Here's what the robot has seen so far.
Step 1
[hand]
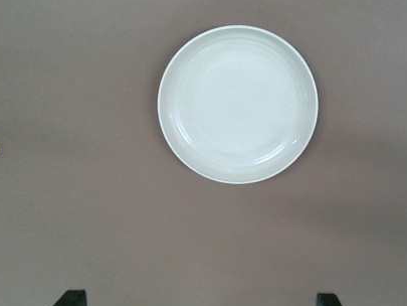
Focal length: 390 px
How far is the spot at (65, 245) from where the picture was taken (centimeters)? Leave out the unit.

60.4

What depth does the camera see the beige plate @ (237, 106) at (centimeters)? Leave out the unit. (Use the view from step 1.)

50.1

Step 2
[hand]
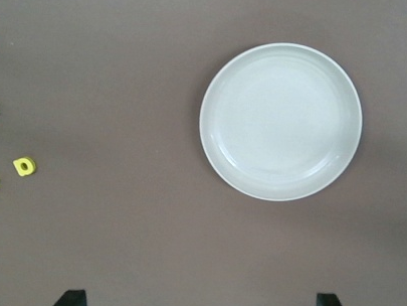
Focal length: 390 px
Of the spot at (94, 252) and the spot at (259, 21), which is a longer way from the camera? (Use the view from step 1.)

spot at (94, 252)

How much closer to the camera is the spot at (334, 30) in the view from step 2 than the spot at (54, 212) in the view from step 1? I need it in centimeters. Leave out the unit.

13.3

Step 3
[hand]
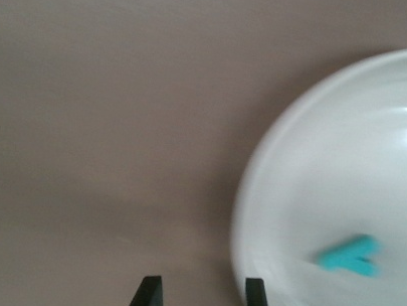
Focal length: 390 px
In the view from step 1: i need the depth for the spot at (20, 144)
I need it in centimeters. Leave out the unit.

55.9

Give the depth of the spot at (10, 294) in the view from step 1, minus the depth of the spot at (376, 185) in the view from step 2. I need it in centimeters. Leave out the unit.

14.2

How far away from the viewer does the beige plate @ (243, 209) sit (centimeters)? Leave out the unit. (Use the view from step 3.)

20.4

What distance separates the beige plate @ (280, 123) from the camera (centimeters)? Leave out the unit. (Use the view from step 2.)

49.3

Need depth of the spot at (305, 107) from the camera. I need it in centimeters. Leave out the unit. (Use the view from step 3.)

19.1

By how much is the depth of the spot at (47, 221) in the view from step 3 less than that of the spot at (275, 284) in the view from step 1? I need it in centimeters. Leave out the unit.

34.2

